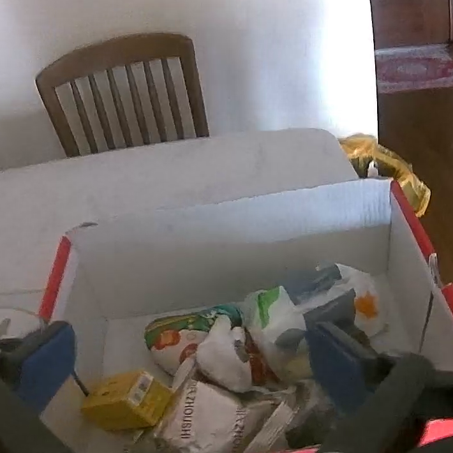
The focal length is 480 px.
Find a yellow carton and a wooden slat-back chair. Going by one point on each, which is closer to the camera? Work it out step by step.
Yellow carton: at (126, 400), depth ≈ 29.8 cm
Wooden slat-back chair: at (129, 90), depth ≈ 132.3 cm
Depths: 29.8 < 132.3
Closer: yellow carton
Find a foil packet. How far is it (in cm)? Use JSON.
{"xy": [219, 422], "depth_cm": 28.5}
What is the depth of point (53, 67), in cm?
122.1
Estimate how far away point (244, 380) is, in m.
0.33
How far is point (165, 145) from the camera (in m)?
0.72
